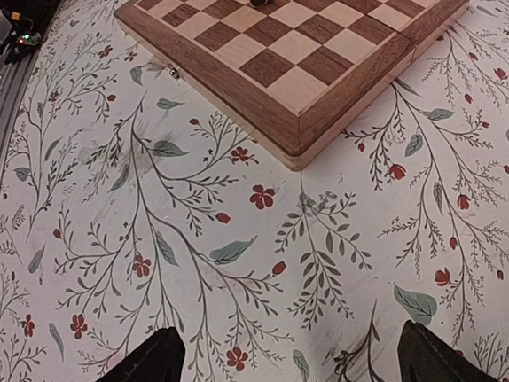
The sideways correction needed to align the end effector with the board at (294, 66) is 0.6 centimeters right.
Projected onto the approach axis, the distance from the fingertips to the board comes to 16.2 centimeters.
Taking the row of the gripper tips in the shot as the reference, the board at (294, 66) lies above it.
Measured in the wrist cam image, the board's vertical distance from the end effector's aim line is 8.1 centimeters up.
